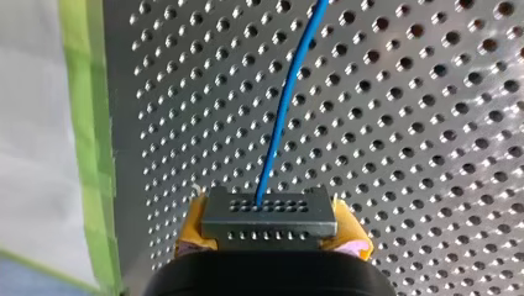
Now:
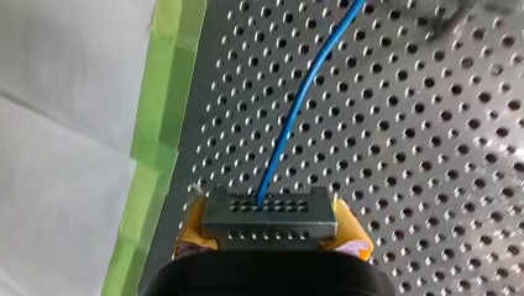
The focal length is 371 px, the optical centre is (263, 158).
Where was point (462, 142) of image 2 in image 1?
out of view
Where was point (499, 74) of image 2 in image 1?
out of view
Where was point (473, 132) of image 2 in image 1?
out of view
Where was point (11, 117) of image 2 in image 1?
out of view
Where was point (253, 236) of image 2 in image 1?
moved
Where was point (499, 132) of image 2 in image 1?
out of view
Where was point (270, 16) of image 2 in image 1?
out of view
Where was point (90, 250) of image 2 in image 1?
[45, 80]
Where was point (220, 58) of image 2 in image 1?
out of view
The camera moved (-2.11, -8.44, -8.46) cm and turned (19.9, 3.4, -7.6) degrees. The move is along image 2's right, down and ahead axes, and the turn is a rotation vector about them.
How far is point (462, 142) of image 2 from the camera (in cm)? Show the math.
In image 1: out of view, so can't triangulate
Depth by eye: about 28.2 cm
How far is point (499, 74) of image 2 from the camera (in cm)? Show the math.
In image 1: out of view, so can't triangulate
Depth by eye: about 26.8 cm
